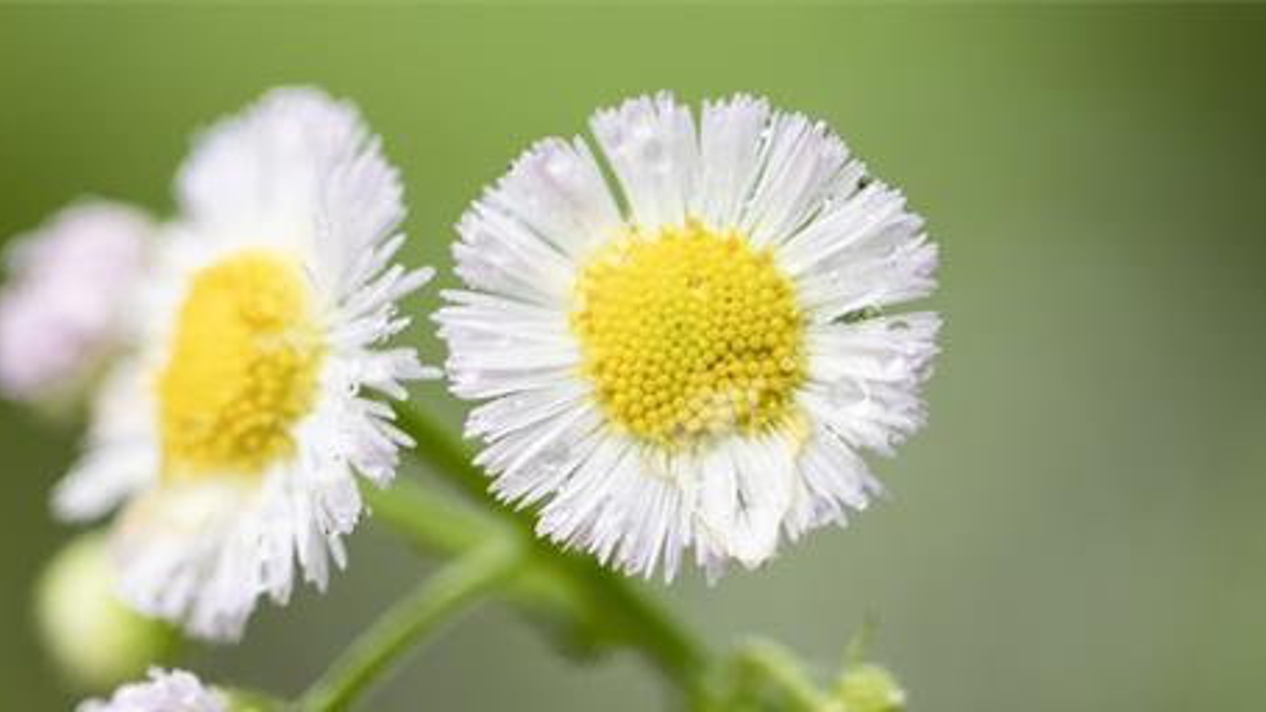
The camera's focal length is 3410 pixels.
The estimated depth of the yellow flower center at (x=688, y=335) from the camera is 12 centimetres.
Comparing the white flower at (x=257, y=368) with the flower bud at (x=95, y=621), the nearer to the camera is the white flower.
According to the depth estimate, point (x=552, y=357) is 12 centimetres from the camera.
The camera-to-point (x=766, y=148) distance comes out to 12 centimetres.
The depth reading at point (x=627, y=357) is 12 centimetres.
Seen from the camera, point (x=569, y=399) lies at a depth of 12 centimetres.
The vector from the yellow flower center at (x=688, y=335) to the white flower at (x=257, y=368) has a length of 2 centimetres.
